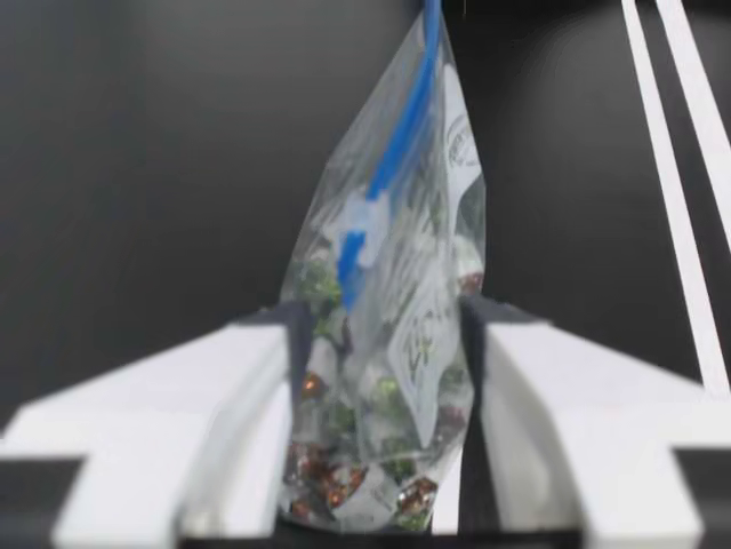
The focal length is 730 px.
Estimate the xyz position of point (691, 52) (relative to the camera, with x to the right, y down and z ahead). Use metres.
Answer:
(0.204, -0.147, 0.490)

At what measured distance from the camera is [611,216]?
1.240 feet

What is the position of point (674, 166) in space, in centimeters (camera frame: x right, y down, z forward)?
(16.1, -5.9, 40.9)

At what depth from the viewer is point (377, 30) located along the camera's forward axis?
479 millimetres

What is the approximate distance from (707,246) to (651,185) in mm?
48

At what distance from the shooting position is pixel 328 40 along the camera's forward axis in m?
0.466

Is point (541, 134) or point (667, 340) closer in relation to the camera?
point (667, 340)

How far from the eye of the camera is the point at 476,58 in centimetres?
47.3

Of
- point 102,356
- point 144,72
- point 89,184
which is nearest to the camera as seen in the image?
point 102,356

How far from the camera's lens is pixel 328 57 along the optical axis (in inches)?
17.83

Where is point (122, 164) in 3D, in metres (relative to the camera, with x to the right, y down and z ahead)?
(-0.136, -0.055, 0.373)

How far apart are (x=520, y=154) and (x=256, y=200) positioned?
0.149m

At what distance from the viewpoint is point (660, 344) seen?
325 millimetres

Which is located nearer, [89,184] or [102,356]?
[102,356]

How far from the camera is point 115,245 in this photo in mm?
337

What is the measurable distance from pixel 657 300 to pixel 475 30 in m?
0.245

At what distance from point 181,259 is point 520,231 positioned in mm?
165

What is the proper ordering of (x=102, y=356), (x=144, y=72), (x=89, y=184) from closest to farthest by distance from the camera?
1. (x=102, y=356)
2. (x=89, y=184)
3. (x=144, y=72)

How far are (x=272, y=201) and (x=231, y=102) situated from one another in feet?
0.285

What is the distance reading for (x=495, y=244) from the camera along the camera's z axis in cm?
35.8

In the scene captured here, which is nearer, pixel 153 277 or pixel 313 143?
pixel 153 277

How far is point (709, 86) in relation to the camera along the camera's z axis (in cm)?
46.5
